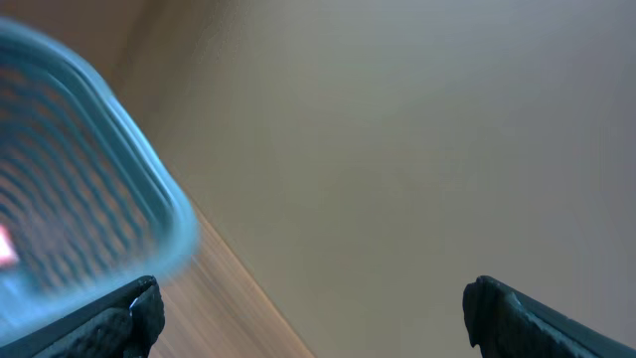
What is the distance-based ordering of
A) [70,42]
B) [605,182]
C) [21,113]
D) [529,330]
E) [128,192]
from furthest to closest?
[70,42], [605,182], [21,113], [128,192], [529,330]

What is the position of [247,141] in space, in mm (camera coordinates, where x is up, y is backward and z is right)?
(76, -650, -144)

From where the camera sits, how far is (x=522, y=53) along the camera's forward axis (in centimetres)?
44.6

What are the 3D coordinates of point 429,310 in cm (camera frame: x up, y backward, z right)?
(-22.5, -55.1, 19.0)

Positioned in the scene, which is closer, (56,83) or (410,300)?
(56,83)

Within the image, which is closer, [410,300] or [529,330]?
[529,330]

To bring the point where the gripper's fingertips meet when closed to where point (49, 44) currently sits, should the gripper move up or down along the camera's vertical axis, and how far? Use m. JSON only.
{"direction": "up", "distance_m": 0.174}

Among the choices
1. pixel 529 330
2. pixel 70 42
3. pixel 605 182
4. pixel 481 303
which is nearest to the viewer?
pixel 529 330

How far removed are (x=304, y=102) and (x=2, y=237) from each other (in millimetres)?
458

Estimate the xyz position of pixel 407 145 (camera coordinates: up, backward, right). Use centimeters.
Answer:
(5.6, -52.7, 14.5)

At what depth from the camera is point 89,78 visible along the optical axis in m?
0.329

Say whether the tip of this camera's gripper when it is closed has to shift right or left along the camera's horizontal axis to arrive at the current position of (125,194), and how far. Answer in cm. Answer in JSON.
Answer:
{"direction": "left", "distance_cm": 19.4}

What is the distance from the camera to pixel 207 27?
65.0cm

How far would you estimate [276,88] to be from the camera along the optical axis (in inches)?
23.92

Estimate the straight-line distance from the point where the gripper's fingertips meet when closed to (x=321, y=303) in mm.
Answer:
582

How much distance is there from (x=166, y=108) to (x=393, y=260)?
0.584 metres

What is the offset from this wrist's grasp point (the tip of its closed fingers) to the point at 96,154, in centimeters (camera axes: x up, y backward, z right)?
(6.0, -23.8, -23.1)

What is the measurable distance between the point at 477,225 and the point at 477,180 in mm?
70

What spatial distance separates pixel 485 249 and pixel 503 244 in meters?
0.026

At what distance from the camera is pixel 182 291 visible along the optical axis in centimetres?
56.7

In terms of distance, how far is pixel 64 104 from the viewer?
1.113ft

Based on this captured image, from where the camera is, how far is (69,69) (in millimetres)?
330

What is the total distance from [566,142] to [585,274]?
18.9 cm

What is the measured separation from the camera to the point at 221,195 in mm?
701

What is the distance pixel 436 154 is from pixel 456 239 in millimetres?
140

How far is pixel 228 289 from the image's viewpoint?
2.089 feet

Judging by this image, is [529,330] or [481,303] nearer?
[529,330]
